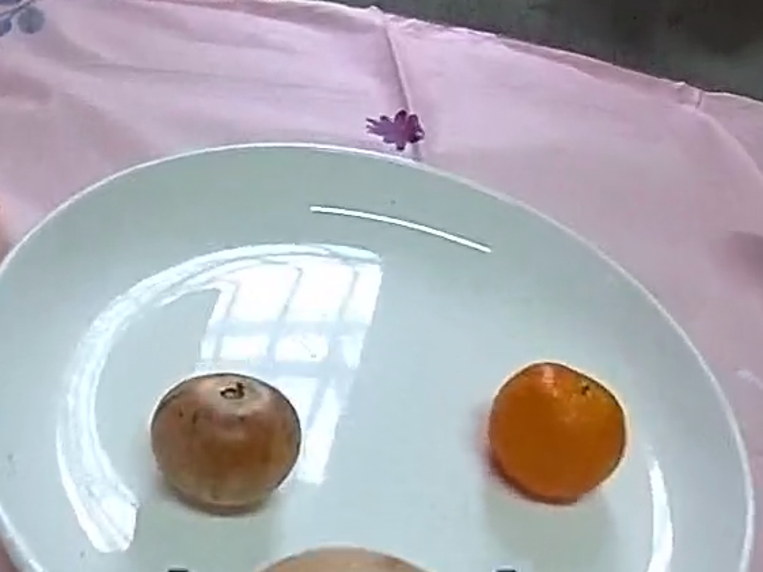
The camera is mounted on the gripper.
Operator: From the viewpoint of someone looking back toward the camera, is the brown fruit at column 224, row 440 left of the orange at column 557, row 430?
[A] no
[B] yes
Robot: A
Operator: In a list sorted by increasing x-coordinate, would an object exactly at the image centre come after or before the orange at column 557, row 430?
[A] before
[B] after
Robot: A
